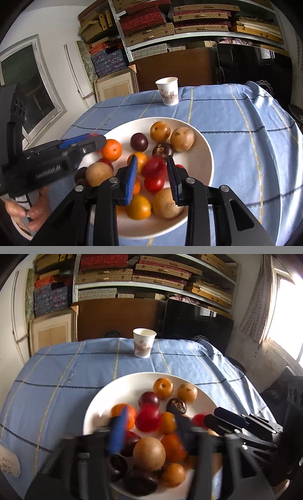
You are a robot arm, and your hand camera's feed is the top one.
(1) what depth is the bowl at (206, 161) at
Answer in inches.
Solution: Maybe 6.2 in.
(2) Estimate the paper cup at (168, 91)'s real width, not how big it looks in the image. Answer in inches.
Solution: 2.3 in wide.
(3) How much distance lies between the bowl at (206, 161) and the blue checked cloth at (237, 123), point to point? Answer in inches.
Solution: Approximately 6.3 in.
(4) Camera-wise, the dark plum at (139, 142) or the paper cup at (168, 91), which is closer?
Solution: the dark plum
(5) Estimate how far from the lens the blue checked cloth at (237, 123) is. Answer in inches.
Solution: The camera is 9.1 in from the blue checked cloth at (237, 123).
